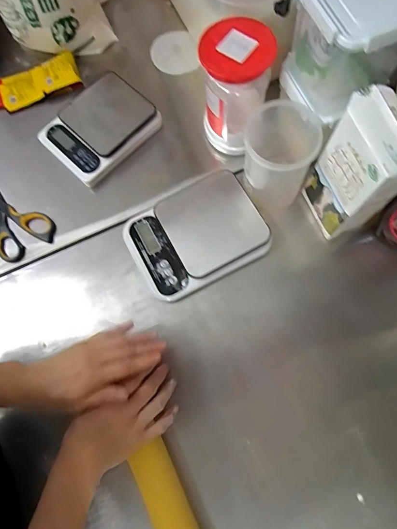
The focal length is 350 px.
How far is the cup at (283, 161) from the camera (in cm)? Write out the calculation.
Opposite edges: (283, 99), (283, 209)
True size ≈ 16.0 cm
Size in the image = 209 - 99 = 110 px
Distance from the camera = focal length · true size / size in the image = 350 · 16.0 / 110 = 50.9 cm
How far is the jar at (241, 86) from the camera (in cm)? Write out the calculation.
Opposite edges: (237, 17), (237, 155)
True size ≈ 20.3 cm
Size in the image = 155 - 17 = 138 px
Distance from the camera = focal length · true size / size in the image = 350 · 20.3 / 138 = 51.5 cm
